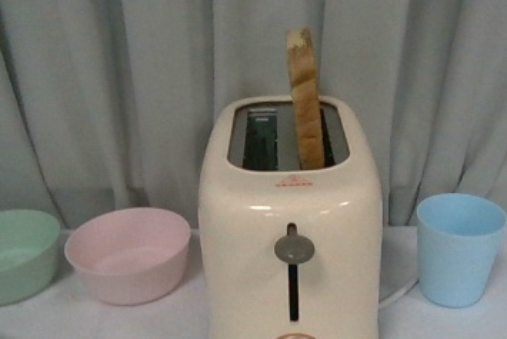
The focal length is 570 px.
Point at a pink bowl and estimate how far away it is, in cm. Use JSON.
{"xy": [129, 253], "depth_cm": 58.9}
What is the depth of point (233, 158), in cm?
41.3
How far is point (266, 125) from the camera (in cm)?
50.3
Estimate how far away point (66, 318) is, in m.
0.51
